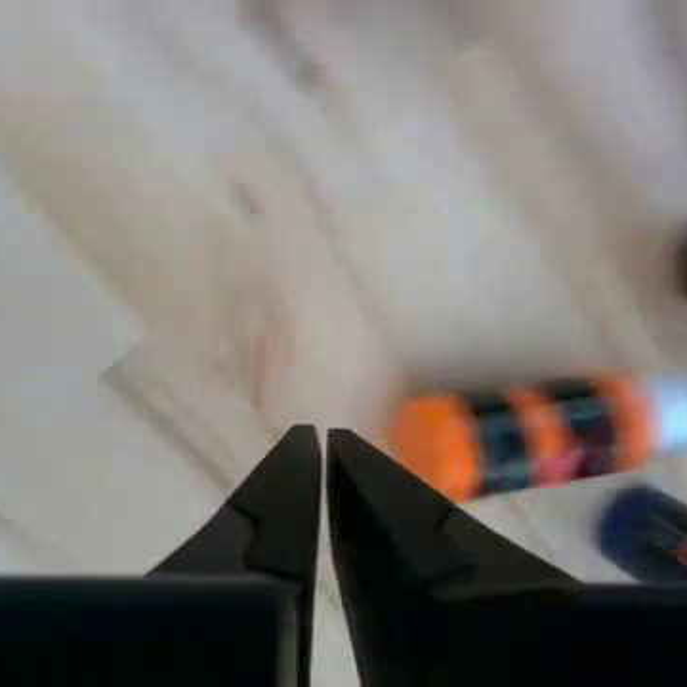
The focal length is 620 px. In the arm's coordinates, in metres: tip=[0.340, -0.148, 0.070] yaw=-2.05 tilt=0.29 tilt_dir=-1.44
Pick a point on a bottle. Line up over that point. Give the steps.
Bottle: pixel (542, 436)
Going straight down, the gripper lands at: (238, 356)
Error right in the image ≈ 0.092 m
Error up in the image ≈ -0.025 m
Image right, in the arm's axes = (cos(yaw), sin(yaw)) = (cos(-2.05), sin(-2.05)) = (-0.461, -0.887)
Image up, in the arm's axes = (-sin(yaw), cos(yaw)) = (0.887, -0.461)
Move = error right × image right + error up × image up = 0.092 × (-0.461, -0.887) + (-0.025) × (0.887, -0.461) = (-0.065, -0.070) m
Target = tip + move = (0.340, -0.148) + (-0.065, -0.070) = (0.275, -0.218) m
Length of the move = √((-0.065)² + (-0.070)²) = 0.096 m
Lined up already (within 0.02 m)? 0.096 ≥ 0.02, so no
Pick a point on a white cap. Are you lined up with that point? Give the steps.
White cap: pixel (682, 409)
Going straight down, the gripper lands at: (238, 356)
Error right in the image ≈ 0.157 m
Error up in the image ≈ -0.024 m
Image right, in the arm's axes = (cos(yaw), sin(yaw)) = (cos(-2.05), sin(-2.05)) = (-0.461, -0.887)
Image up, in the arm's axes = (-sin(yaw), cos(yaw)) = (0.887, -0.461)
Move = error right × image right + error up × image up = 0.157 × (-0.461, -0.887) + (-0.024) × (0.887, -0.461) = (-0.094, -0.128) m
Target = tip + move = (0.340, -0.148) + (-0.094, -0.128) = (0.246, -0.276) m
Length of the move = √((-0.094)² + (-0.128)²) = 0.159 m
Lined up (within 0.02 m)? 0.159 ≥ 0.02, so no
